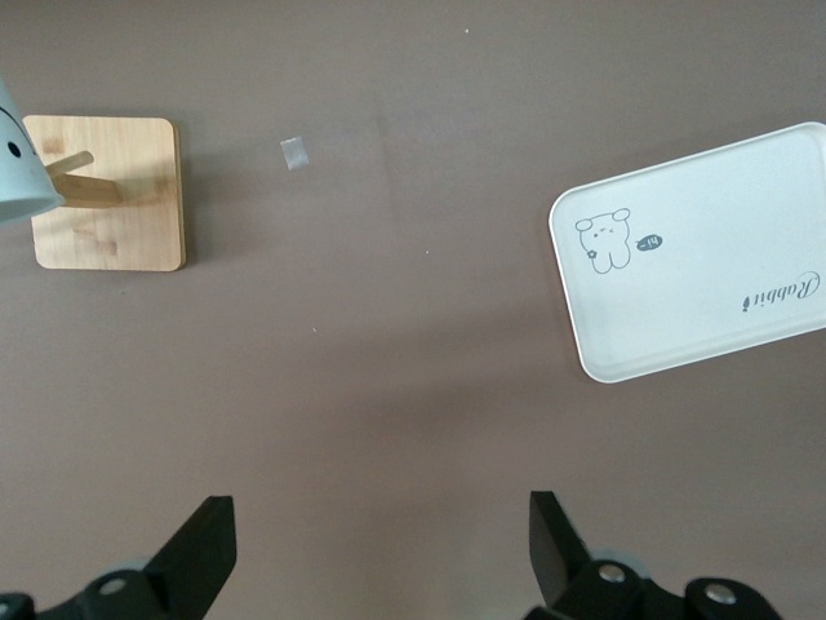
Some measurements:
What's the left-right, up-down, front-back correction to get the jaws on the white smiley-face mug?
221 mm to the left / 125 mm up / 141 mm forward
